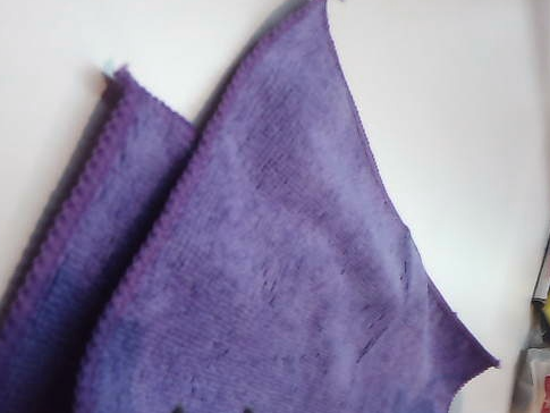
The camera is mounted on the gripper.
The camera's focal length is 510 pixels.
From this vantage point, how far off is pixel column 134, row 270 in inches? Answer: 4.6
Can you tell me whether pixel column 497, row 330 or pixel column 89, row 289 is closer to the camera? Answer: pixel column 89, row 289
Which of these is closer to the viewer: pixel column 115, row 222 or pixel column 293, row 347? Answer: pixel column 115, row 222
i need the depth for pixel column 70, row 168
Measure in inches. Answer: 4.3
